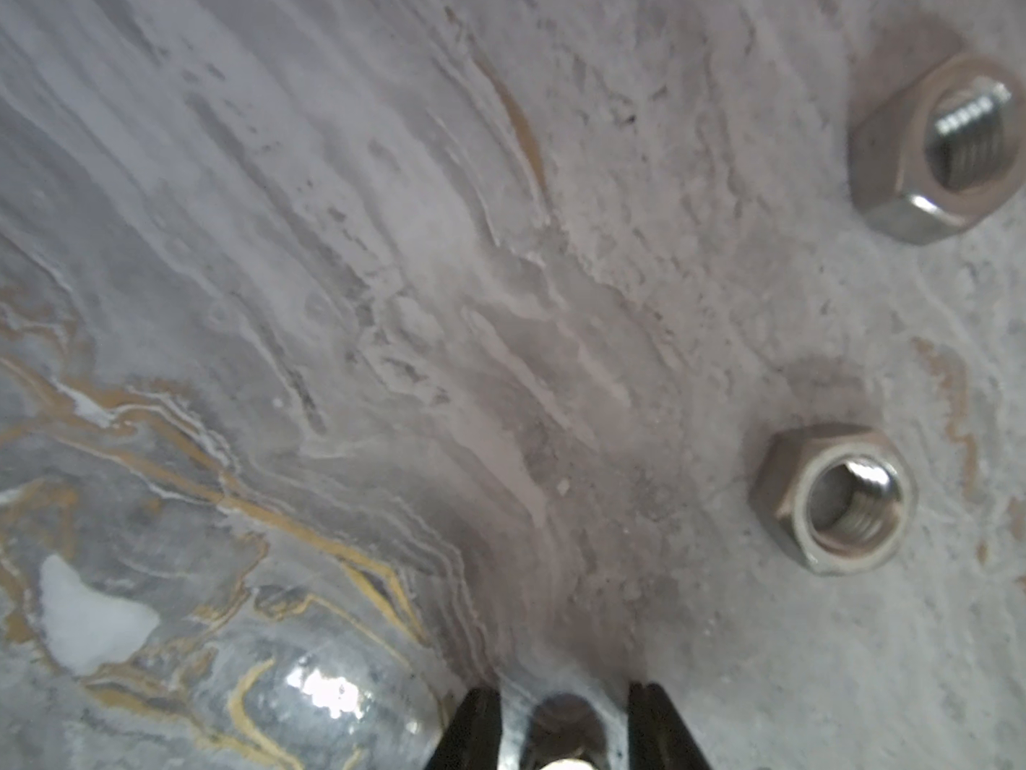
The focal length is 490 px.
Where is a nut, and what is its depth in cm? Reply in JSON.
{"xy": [944, 144], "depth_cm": 8.8}
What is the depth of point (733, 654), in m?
0.099
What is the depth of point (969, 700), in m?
0.104
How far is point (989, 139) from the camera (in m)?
0.082
